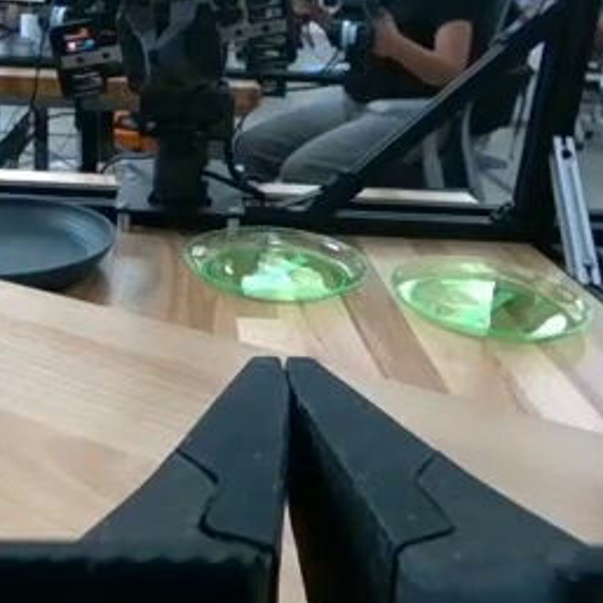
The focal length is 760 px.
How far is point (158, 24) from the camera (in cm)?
59.0
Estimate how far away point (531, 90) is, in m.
0.799
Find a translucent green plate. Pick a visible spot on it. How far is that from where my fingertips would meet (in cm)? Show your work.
Where the fingertips would meet: pixel (291, 393), depth: about 11.0 cm
Translucent green plate: pixel (270, 263), depth: about 69.4 cm
Ahead = object depth - fingertip depth = 69.4 - 11.0 = 58.4 cm
Right of the fingertips: about 3.5 cm
Down from the fingertips: about -1.6 cm
Straight-line distance = sqrt(ahead^2 + right^2 + down^2) = sqrt(58.4^2 + 3.5^2 + (-1.6)^2) = 58.5 cm
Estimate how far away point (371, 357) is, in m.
0.544
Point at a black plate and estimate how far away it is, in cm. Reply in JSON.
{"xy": [45, 240], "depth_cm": 70.9}
